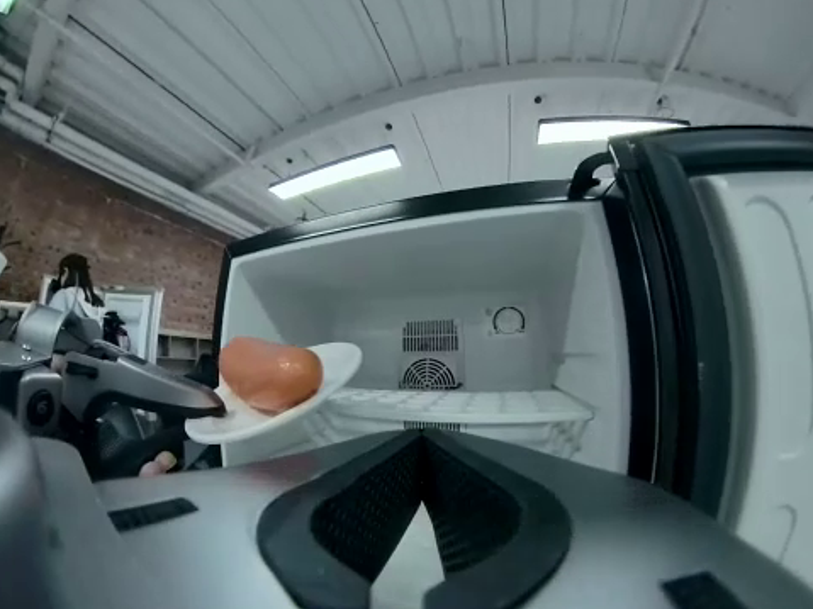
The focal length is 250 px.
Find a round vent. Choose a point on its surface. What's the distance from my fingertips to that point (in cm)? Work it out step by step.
Where the fingertips would meet: at (405, 423), depth ≈ 10.7 cm
Round vent: at (425, 375), depth ≈ 37.2 cm
Forward = object depth - fingertip depth = 37.2 - 10.7 = 26.5 cm
Right of the fingertips ≈ 1.2 cm
Down from the fingertips ≈ 5.5 cm
Straight-line distance = √(forward² + right² + down²) = √(26.5² + 1.2² + 5.5²) = 27.1 cm
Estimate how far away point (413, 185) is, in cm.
268.9
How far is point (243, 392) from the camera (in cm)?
14.7
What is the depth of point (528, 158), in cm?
220.2
